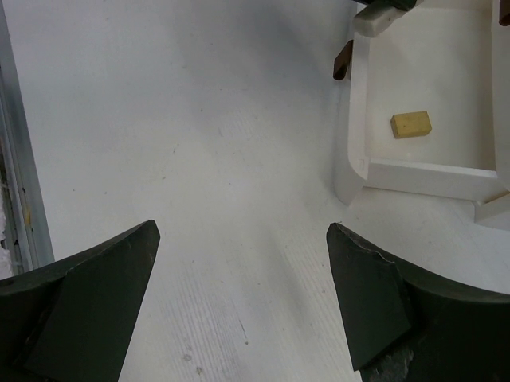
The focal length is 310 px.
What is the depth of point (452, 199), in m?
0.300
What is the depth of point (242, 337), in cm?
28.0
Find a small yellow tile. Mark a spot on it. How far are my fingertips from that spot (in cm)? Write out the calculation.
Where the fingertips would meet: at (241, 230), depth ≈ 14.9 cm
Small yellow tile: at (408, 125), depth ≈ 30.7 cm
Forward = object depth - fingertip depth = 30.7 - 14.9 = 15.8 cm
Right of the fingertips ≈ 15.8 cm
Down from the fingertips ≈ -8.6 cm
Straight-line distance = sqrt(forward^2 + right^2 + down^2) = sqrt(15.8^2 + 15.8^2 + (-8.6)^2) = 23.9 cm
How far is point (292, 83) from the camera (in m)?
0.355
